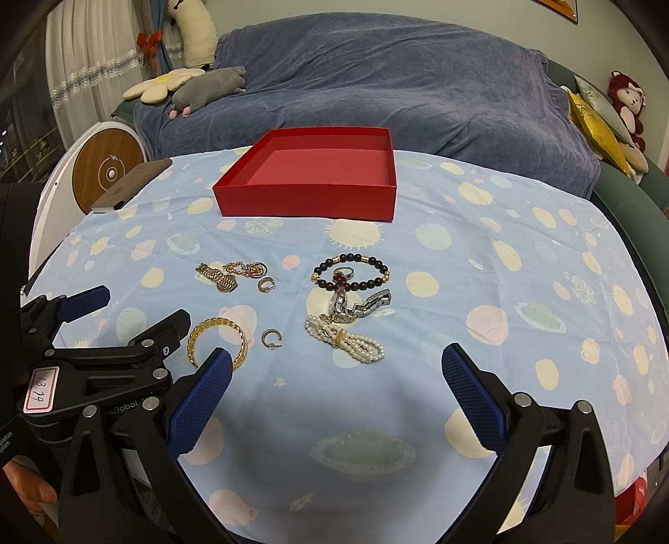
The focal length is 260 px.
The image puts the spot at column 250, row 457 at a depth of 14.5 centimeters.
The camera is separated from the spot at column 325, row 142 by 46.5 centimeters.
The spot at column 469, row 276 is at a depth of 25.1 centimeters.
From the viewpoint of this photo, the spot at column 191, row 227 is 32.7 centimeters away.
Of the spot at column 481, row 352 and the spot at column 221, row 77, the one farther from the camera is the spot at column 221, row 77.
